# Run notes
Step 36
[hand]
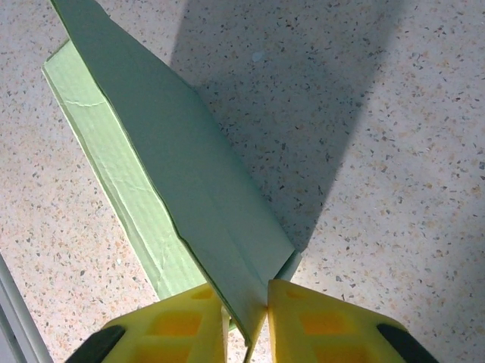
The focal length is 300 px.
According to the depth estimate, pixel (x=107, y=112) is 0.130 metres from the camera.
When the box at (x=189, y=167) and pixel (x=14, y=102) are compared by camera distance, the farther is pixel (x=14, y=102).
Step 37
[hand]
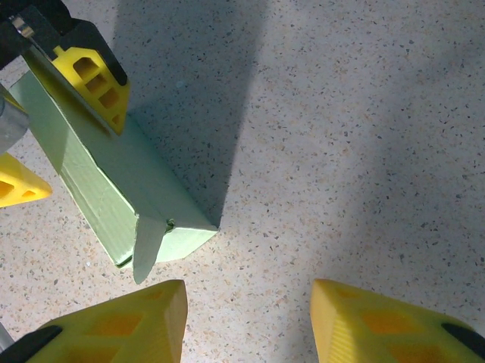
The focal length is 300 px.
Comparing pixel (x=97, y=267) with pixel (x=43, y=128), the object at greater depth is pixel (x=97, y=267).
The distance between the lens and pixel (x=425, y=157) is 0.248 metres.
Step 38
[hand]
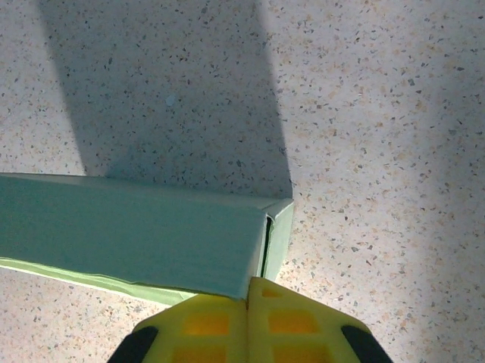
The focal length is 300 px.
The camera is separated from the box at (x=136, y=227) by 0.096 metres.
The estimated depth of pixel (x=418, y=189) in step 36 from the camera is 0.189 metres.
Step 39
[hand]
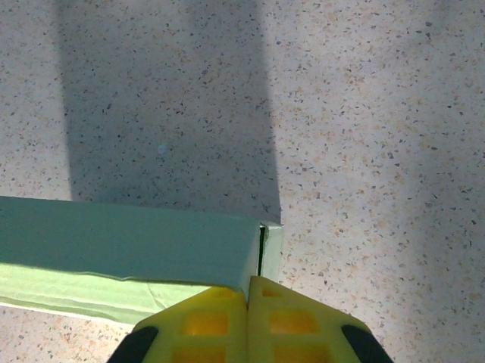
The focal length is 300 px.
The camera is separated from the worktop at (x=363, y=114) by 0.211 metres.
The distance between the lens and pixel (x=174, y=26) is 0.253 metres.
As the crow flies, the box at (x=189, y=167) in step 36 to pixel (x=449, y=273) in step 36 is 0.174 metres.
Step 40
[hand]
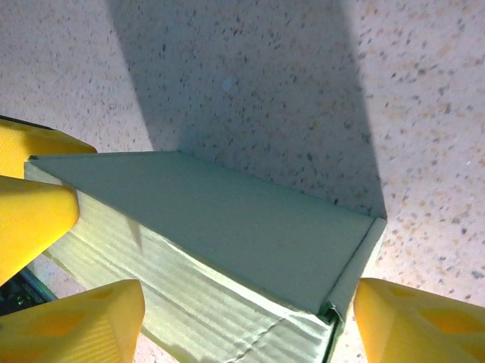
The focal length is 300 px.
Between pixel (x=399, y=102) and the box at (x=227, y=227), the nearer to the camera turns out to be the box at (x=227, y=227).
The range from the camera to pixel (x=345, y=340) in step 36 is 0.058 metres.
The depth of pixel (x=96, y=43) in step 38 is 0.240 metres.
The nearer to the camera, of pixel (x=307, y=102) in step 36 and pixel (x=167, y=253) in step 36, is pixel (x=167, y=253) in step 36.
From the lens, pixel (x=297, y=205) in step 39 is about 0.205 metres away.
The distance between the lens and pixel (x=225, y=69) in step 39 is 0.237 metres.
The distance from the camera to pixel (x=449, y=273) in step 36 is 0.181 metres.
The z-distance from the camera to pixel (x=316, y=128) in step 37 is 0.266 metres.
